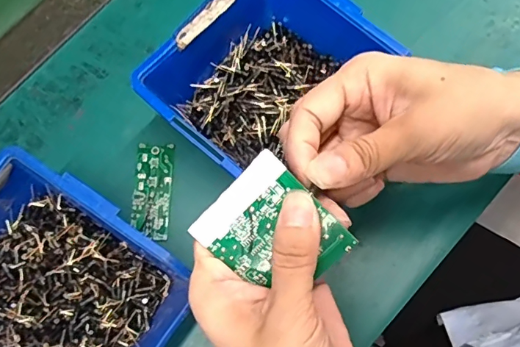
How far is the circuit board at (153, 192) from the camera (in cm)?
30.9
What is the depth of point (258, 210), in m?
0.20
